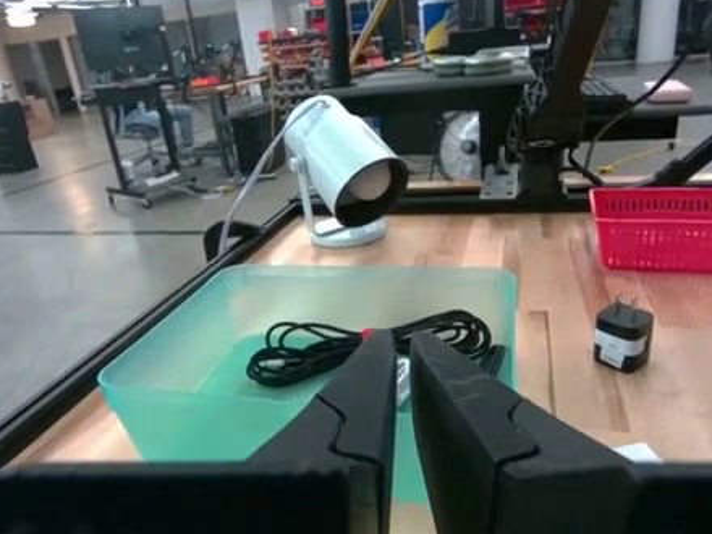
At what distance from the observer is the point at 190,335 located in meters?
0.46

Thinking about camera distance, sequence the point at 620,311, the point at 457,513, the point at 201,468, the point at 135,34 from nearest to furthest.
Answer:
the point at 201,468
the point at 457,513
the point at 620,311
the point at 135,34

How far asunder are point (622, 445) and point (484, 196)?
50.9 centimetres

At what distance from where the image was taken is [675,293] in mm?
530

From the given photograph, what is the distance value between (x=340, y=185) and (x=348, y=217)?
0.09 meters

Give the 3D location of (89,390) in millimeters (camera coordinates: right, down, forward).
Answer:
(-234, 109, 458)

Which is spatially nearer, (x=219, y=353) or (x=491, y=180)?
(x=219, y=353)

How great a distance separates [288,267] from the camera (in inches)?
21.23

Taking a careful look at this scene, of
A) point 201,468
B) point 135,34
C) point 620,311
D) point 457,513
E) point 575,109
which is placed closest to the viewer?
point 201,468

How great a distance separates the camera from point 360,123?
0.70 metres

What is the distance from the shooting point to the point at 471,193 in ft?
2.83

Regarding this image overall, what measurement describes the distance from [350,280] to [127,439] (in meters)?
0.24

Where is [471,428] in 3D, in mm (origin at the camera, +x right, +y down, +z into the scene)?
(15, 20, 67)

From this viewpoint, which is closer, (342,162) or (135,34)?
(342,162)

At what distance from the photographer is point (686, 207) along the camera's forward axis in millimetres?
616

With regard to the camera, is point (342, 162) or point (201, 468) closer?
point (201, 468)

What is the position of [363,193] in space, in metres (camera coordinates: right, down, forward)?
(0.010, -0.100, 0.710)

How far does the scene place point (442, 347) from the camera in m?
0.10

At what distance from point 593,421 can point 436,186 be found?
55.8 cm

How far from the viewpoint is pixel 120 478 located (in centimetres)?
3.4

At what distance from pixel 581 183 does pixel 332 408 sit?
824 millimetres

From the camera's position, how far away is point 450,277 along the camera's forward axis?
1.639 ft
